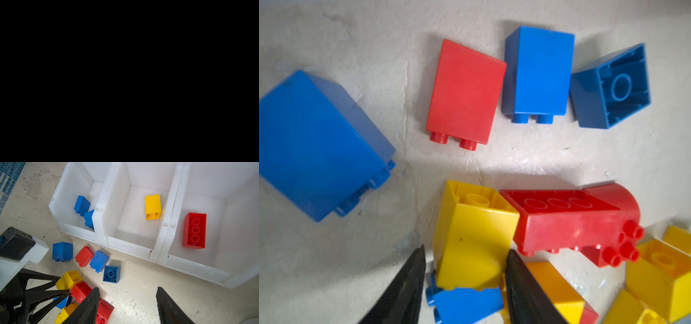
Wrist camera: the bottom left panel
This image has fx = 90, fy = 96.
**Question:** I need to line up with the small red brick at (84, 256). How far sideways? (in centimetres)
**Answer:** left 10.8

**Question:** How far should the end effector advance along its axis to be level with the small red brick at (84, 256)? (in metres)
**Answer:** 0.129

